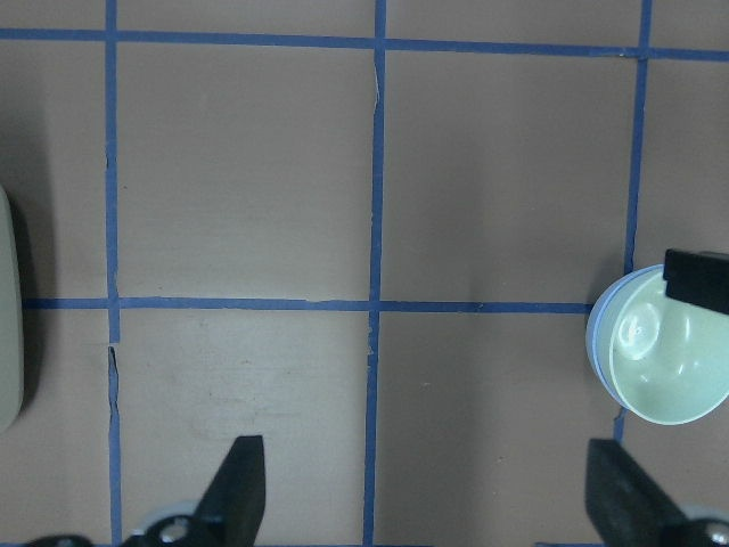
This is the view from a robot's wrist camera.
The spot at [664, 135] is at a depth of 48.8 cm.
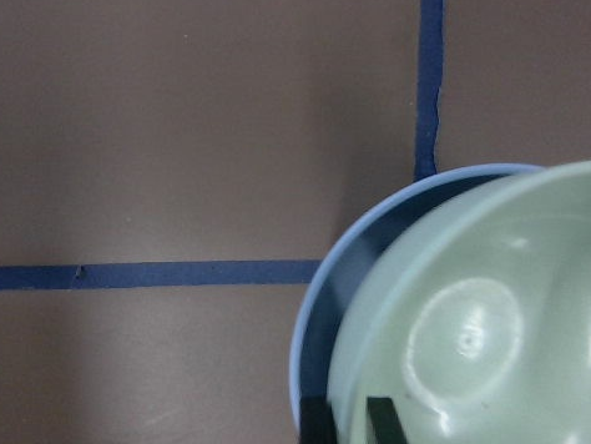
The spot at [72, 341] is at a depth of 24.0 cm.
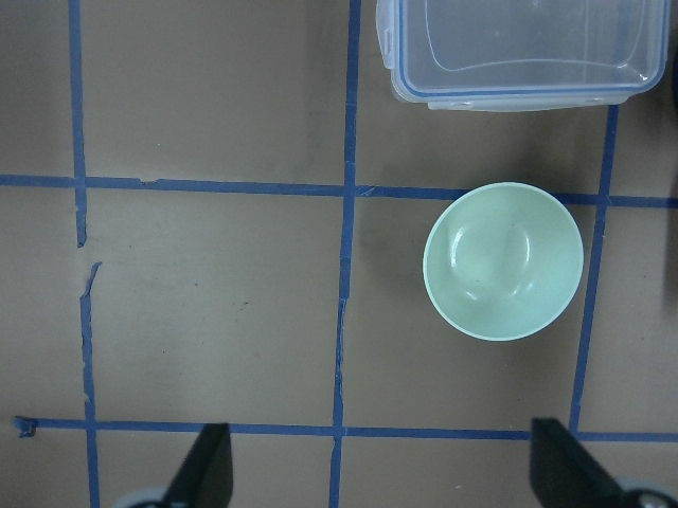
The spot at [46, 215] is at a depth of 45.1 cm.
